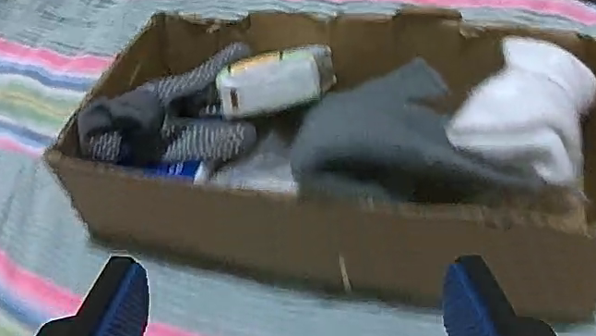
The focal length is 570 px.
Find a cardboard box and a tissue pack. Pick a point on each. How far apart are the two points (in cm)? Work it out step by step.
Cardboard box: pixel (351, 239), depth ≈ 20.8 cm
Tissue pack: pixel (276, 79), depth ≈ 25.3 cm
Difference across the image ≈ 6.8 cm
Depth difference = 25.3 - 20.8 = 4.5 cm
Distance = √(difference across the image² + depth difference²) = √(6.8² + 4.5²) = 8.2 cm
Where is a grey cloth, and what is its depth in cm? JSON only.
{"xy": [378, 139], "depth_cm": 19.2}
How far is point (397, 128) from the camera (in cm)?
20.3
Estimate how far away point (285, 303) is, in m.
0.244
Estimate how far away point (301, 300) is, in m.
0.244
